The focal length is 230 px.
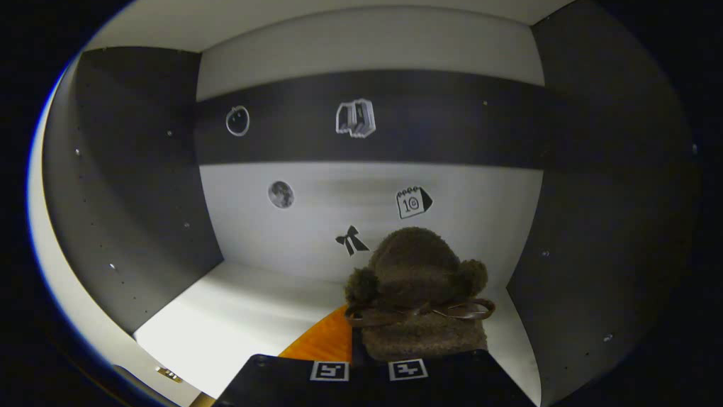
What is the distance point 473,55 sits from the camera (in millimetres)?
185

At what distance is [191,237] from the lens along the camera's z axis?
0.955 feet

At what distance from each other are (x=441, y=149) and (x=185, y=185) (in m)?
0.370

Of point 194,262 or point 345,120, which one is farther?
point 194,262

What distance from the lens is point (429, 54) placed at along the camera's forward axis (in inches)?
7.72

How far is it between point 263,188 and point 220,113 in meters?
0.148

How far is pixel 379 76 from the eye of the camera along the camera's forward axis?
216mm

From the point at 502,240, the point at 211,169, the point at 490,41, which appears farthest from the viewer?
the point at 211,169

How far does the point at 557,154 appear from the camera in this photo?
175 mm

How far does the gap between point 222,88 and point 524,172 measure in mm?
431

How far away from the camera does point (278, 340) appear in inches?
8.40

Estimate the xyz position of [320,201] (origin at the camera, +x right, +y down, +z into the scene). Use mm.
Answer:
(-51, -2, 283)

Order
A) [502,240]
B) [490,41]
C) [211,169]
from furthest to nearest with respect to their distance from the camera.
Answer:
[211,169] > [502,240] > [490,41]

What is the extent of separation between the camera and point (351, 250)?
0.302m

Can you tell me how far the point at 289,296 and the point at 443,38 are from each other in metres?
0.441

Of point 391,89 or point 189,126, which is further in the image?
point 189,126

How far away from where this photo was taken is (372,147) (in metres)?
0.247

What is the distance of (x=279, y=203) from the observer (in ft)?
0.971

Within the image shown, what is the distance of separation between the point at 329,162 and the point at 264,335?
0.260 m

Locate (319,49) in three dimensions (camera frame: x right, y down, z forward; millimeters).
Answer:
(-53, -212, 214)

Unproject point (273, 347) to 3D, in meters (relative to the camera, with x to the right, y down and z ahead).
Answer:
(-0.103, 0.193, 0.202)

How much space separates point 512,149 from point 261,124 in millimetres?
313
